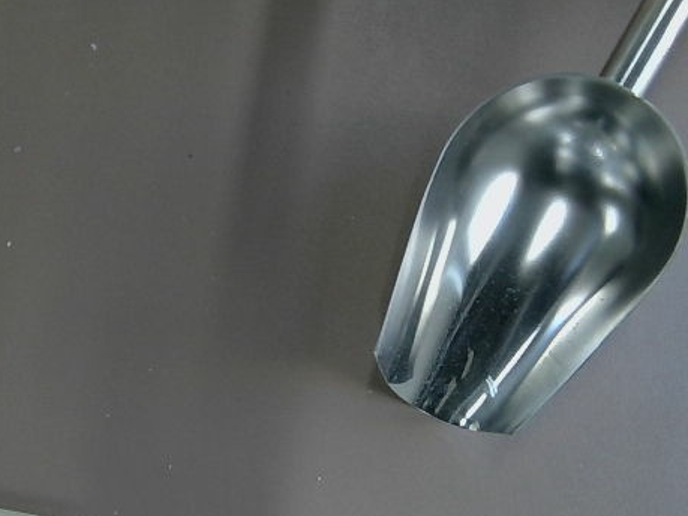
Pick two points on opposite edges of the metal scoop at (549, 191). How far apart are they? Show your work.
Actual span: about 9.6 cm
Endpoints: (448, 141), (670, 252)
Span in pixels = sqrt((670 - 448)^2 + (252 - 141)^2) = 248 px
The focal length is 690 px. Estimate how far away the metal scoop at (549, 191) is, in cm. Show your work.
Depth = focal length * actual span / span in pixels = 690 * 9.6 / 248 = 26.7 cm
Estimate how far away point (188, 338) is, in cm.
31.2
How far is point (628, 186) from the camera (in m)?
0.271
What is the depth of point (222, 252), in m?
0.310
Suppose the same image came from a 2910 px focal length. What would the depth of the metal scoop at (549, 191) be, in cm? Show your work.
Depth = focal length * actual span / span in pixels = 2910 * 9.6 / 248 = 112.6 cm
